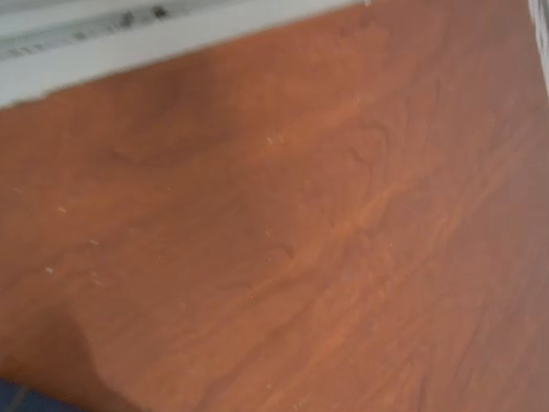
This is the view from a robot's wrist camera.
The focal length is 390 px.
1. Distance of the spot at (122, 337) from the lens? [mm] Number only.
171
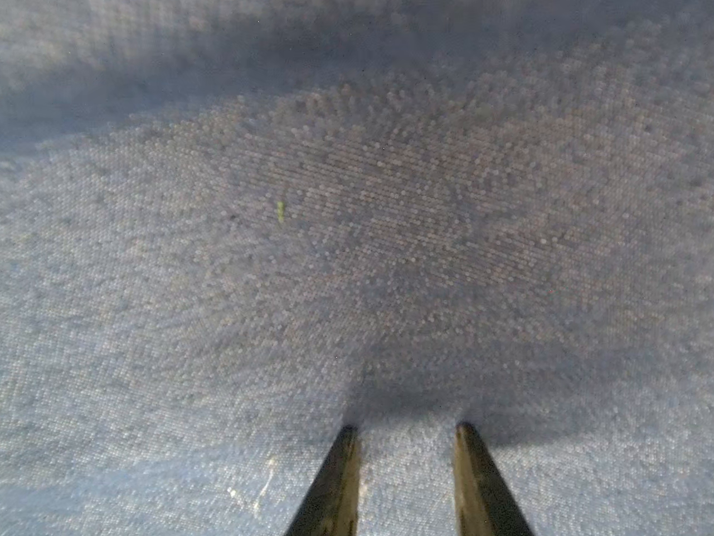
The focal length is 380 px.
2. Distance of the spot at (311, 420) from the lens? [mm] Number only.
97
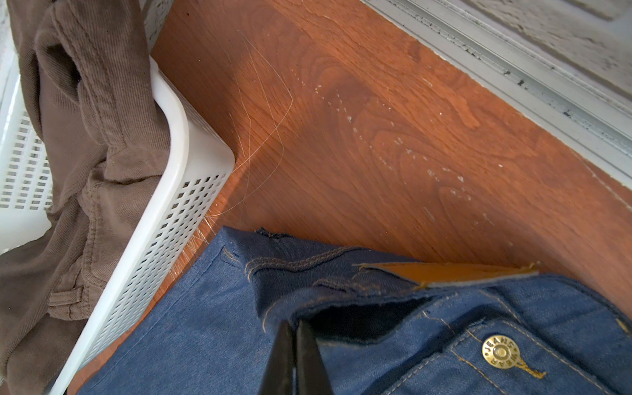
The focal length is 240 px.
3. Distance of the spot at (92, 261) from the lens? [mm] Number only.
204
